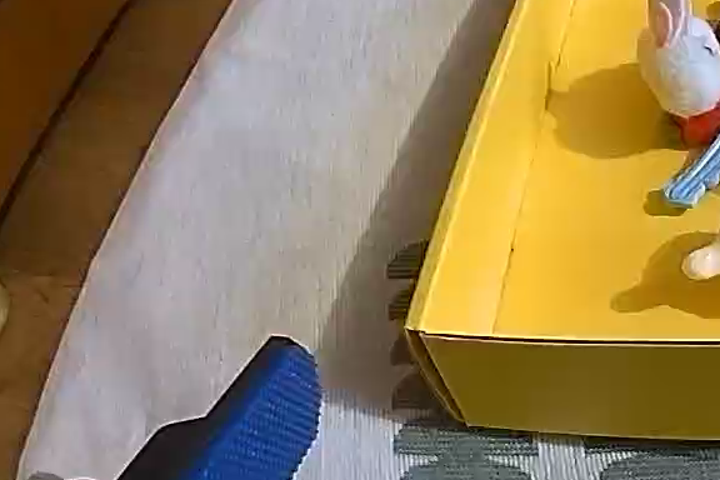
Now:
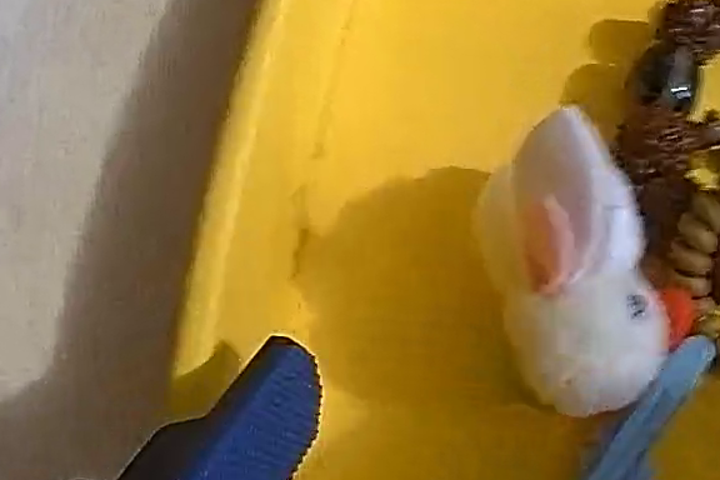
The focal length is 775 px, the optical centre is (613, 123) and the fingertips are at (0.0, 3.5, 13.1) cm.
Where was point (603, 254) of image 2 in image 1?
[685, 24]
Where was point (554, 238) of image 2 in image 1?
[664, 19]
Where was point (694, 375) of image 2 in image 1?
out of view
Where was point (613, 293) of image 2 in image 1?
[695, 43]
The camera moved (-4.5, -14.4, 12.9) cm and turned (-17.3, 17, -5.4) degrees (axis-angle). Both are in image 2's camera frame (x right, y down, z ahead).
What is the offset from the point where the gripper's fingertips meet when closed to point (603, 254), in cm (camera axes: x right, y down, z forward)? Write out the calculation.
Match in image 1: (685, 24)
Lens distortion: small
Corrected for the turn = (685, 24) rotated by (17.3, -17, 5.4) degrees = (469, -240)
Shift in y = -240 − 254 = -494 px
Pixels from centre = -240 − 123 = -363 px
Depth = (focal length × move down − pixels from centre × move ahead) ÷ shift = (775 × (-14.4) − (-363) × 12.9) ÷ (-494) = (-11160 − (-4682.7)) ÷ (-494) = -6477.3 ÷ (-494) = 13.1 cm
Right of the camera = (x − centre x) × depth ÷ focal length = (603 − 613) × 13.1 ÷ 775 = -0.2 cm
Down from the camera = (y − centre y) × depth ÷ focal length = (254 − 123) × 13.1 ÷ 775 = 2.2 cm
From the fingertips = (right, down, depth) − fingertips = (-0.2, 2.2, 13.1) − (0.0, 3.5, 13.1) = (-0.2, -1.3, 0.0) cm
Between the fingers? maybe
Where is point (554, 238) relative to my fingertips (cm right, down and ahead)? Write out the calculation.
Match in image 1: (664, 19)
Lens distortion: small
Corrected for the turn = (664, 19) rotated by (17.3, -17, 5.4) degrees = (446, -250)
Shift in y = -250 − 238 = -488 px
Pixels from centre = -250 − 123 = -373 px
Depth = (focal length × move down − pixels from centre × move ahead) ÷ shift = (775 × (-14.4) − (-373) × 12.9) ÷ (-488) = (-11160 − (-4811.7)) ÷ (-488) = -6348.3 ÷ (-488) = 13.0 cm
Right of the camera = (x − centre x) × depth ÷ focal length = (554 − 613) × 13.0 ÷ 775 = -1.0 cm
Down from the camera = (y − centre y) × depth ÷ focal length = (238 − 123) × 13.0 ÷ 775 = 1.9 cm
From the fingertips = (right, down, depth) − fingertips = (-1.0, 1.9, 13.0) − (0.0, 3.5, 13.1) = (-1.0, -1.6, -0.1) cm
Between the fingers? maybe
